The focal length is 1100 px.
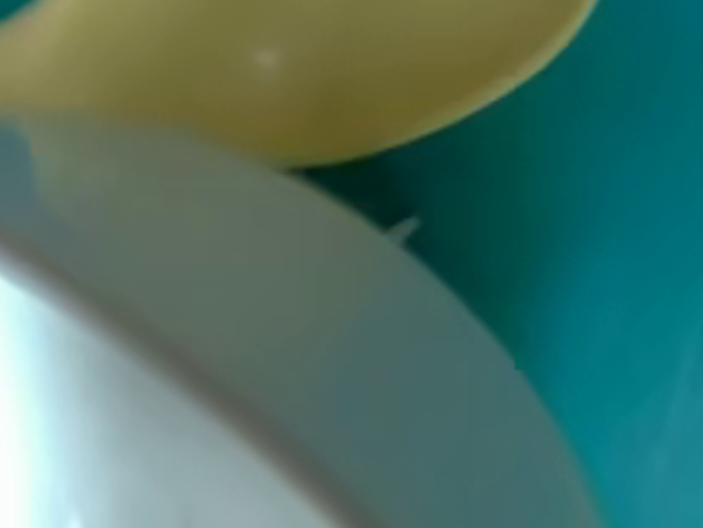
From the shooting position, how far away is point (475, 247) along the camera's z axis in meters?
0.13

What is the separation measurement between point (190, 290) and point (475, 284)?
1.57 inches

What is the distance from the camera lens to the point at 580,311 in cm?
13.0

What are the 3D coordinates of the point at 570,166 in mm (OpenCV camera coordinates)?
(25, -11, 124)

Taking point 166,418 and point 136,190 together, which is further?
point 166,418

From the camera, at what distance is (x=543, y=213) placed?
127 mm

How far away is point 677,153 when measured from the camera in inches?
4.77

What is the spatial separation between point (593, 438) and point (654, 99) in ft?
0.14

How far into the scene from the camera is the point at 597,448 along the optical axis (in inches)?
5.37

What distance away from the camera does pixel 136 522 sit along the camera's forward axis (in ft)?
0.47

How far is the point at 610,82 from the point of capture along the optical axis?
0.393 feet

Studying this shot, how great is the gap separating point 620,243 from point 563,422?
0.98 inches

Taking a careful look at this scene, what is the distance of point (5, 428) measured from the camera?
0.14m

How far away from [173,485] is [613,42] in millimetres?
75

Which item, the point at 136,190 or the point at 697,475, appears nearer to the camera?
the point at 136,190

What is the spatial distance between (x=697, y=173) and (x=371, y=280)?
0.04 metres

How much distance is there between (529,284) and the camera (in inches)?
5.12

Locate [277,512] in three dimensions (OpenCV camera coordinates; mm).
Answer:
(-9, 31, 138)

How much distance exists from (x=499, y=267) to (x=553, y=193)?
0.44 inches

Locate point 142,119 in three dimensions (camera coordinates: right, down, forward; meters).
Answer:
(-0.020, -0.014, 0.121)
